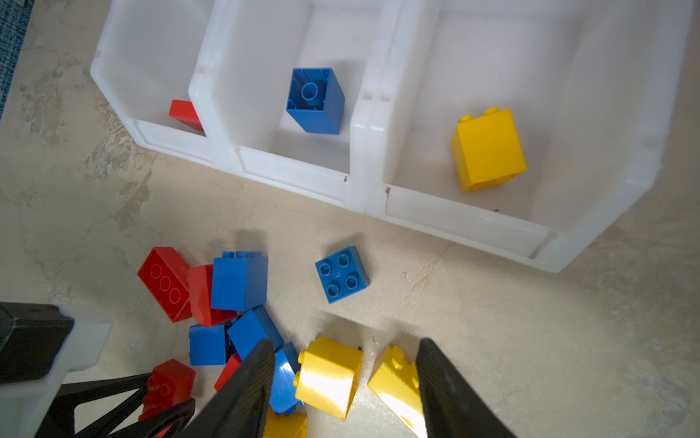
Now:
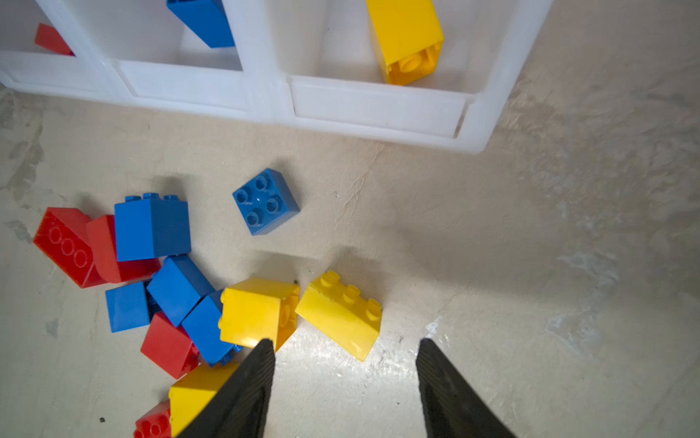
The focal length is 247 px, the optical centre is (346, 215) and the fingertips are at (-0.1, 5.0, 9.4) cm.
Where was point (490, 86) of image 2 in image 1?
[575, 230]
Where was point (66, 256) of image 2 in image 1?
[162, 292]
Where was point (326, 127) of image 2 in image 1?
[411, 226]
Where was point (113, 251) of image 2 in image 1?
[208, 298]
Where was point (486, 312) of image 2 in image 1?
[545, 414]
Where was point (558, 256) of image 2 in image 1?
[624, 373]
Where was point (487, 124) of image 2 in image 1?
[567, 256]
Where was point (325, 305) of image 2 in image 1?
[396, 386]
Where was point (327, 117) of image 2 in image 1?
[414, 220]
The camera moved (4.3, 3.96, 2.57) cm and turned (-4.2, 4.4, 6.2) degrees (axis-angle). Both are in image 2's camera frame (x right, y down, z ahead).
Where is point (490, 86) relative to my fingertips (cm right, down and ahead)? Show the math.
Same point in image 1: (575, 230)
Lens distortion: small, but non-square pixels can throw off triangulation
Depth by eye ~ 10.8 cm
Right of the camera ~ 6.3 cm
Down from the camera ~ -5.3 cm
From the fingertips = (right, down, depth) - fingertips = (6.3, -5.3, 10.8) - (-0.1, 5.0, 9.4) = (6.4, -10.3, 1.4) cm
Is that point where the fingertips would close? no
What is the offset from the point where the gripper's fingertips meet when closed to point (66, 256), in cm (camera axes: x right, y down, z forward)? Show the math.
Same point in image 1: (162, 292)
Lens distortion: small
With the camera's turn undone = (162, 292) rotated by (4.2, -4.4, -6.2) degrees = (145, 298)
Shift in x = 145 - 66 = 79 px
Pixels from centre = 145 - 346 = -201 px
Depth = (focal length * move right - pixels from centre * move ahead) / shift = (247 * 4.3 - (-201) * 2.57) / 79 = (1062.1 - (-516.57)) / 79 = 1578.67 / 79 = 20.0 cm
Right of the camera ~ -22.8 cm
Down from the camera ~ 3.1 cm
From the fingertips = (right, down, depth) - fingertips = (-22.8, 3.1, 20.0) - (-0.1, 5.0, 9.4) = (-22.7, -1.9, 10.6) cm
Is that point where the fingertips would close? no
